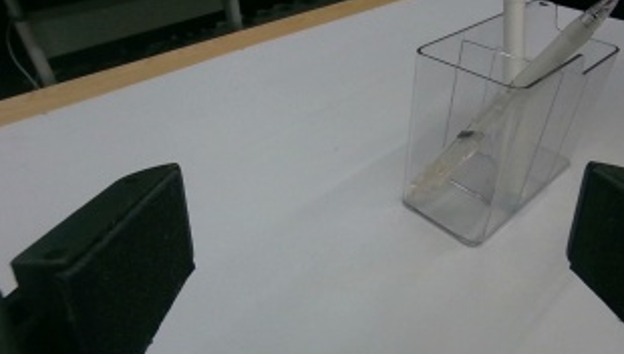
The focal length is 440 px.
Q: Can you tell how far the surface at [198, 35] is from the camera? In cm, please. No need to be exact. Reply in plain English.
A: It's 232 cm away.
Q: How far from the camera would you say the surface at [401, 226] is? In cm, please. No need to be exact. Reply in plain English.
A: Approximately 27 cm.
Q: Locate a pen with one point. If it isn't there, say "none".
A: [536, 73]
